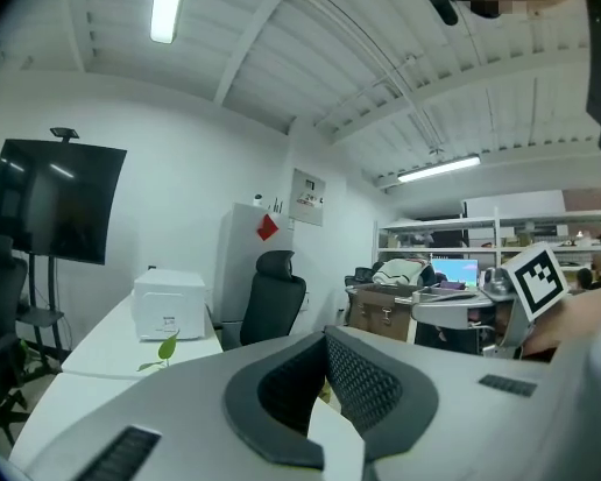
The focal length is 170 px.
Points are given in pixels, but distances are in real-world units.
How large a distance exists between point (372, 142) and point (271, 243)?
2090 millimetres

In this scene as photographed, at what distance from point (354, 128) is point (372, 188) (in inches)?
58.73

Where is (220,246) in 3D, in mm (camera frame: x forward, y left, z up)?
(1425, 666, -47)

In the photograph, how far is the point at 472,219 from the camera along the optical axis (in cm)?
173.5

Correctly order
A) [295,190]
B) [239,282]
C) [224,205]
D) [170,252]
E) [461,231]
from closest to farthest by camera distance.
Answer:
[239,282] < [170,252] < [224,205] < [295,190] < [461,231]

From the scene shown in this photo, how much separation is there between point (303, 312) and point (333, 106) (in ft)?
7.839

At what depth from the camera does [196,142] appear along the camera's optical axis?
1.505 m

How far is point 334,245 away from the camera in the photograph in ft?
7.266

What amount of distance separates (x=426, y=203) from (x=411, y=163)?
3.318ft

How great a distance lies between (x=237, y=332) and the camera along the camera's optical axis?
3.746ft

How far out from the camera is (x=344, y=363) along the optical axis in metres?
0.083

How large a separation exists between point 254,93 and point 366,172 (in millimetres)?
2267

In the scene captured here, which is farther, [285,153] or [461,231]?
[461,231]

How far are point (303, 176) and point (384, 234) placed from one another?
2.094 m

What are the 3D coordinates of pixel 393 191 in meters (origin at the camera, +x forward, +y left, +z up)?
(3.430, -1.994, 1.086)

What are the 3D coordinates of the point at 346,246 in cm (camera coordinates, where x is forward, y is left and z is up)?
(258.0, -69.2, -8.7)

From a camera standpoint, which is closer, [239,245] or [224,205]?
[239,245]

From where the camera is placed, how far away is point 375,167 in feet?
9.282

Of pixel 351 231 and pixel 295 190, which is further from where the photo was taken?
pixel 351 231

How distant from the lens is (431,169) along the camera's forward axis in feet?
6.048

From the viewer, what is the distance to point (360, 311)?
641mm

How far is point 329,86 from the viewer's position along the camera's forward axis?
1453 mm

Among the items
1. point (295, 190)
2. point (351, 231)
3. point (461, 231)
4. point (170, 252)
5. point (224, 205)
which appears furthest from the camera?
point (461, 231)
